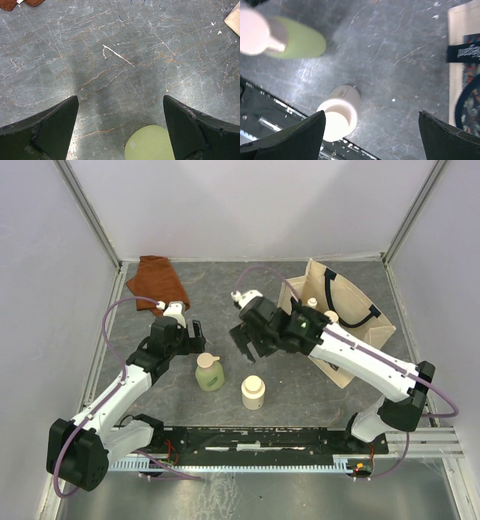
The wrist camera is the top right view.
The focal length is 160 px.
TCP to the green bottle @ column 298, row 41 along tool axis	131mm.
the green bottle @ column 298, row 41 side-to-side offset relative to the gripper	Left by 106mm.
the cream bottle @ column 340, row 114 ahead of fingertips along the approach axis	49mm.
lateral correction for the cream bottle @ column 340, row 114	Left.
